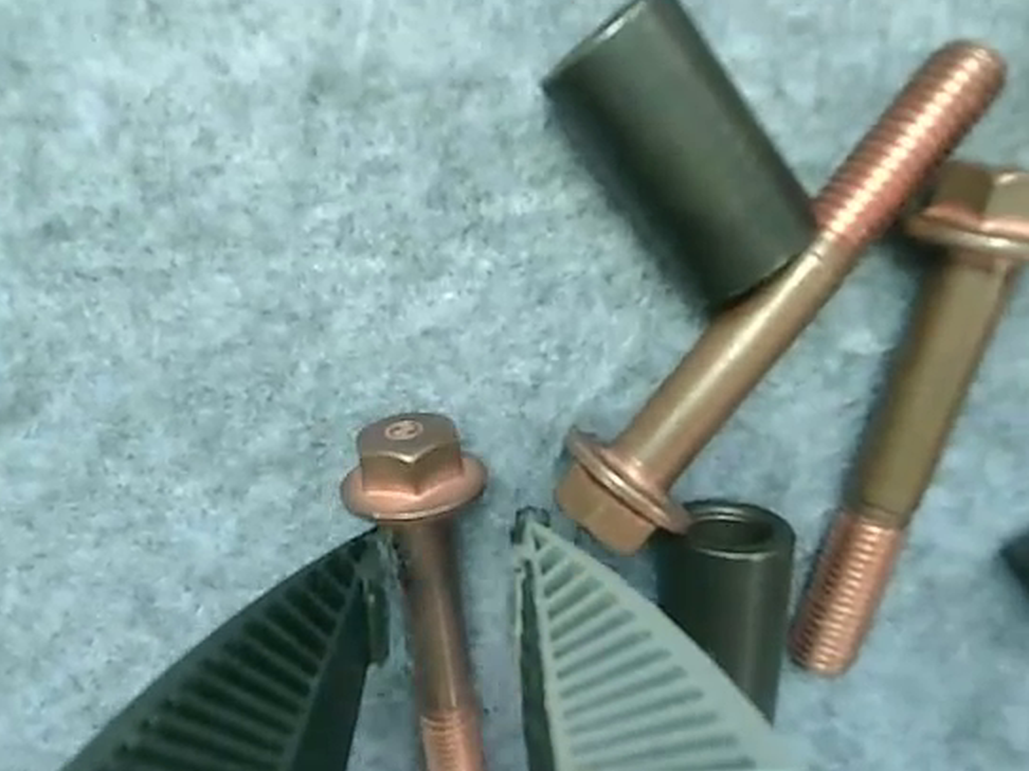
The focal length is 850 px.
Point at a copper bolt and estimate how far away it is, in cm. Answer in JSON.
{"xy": [614, 485], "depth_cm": 11.0}
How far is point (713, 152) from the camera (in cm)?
9.9
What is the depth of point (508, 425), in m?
0.13
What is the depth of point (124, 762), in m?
0.08
